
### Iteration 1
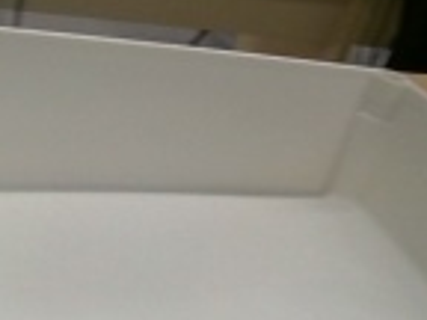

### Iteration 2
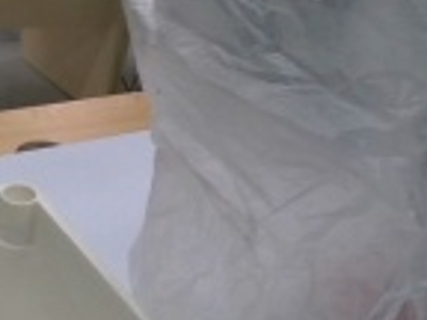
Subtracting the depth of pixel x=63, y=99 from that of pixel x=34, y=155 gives -1.710 m.
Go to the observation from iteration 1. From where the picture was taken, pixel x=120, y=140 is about 0.340 m away.
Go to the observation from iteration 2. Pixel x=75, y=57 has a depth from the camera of 2.168 m.
